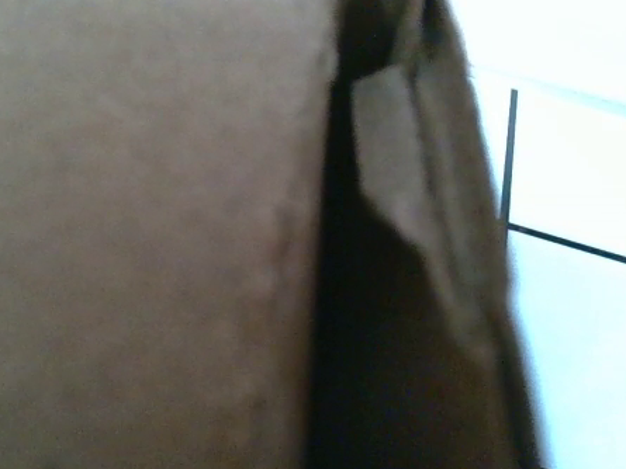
<question>In this picture, how far from the camera is the spot at pixel <556, 58>? No need to be exact.</question>
<answer>317 millimeters</answer>
<question>Is the separation between the spot at pixel <566, 24> and the camera under 200 millimeters? Yes or no?</question>
<answer>no</answer>
<question>Is the camera more than 800 millimeters away from the spot at pixel <587, 48>? Yes or no?</question>
<answer>no</answer>
<question>What is the distance between the camera and the spot at pixel <588, 392>? No need to be exact.</question>
<answer>196 millimeters</answer>
<question>How do the spot at pixel <591, 306> and the spot at pixel <526, 2> compare, which is closer to the camera?</question>
<answer>the spot at pixel <591, 306></answer>
<question>Distance of the spot at pixel <526, 2> relative to the spot at pixel <588, 392>? No need to be exact.</question>
<answer>208 millimeters</answer>
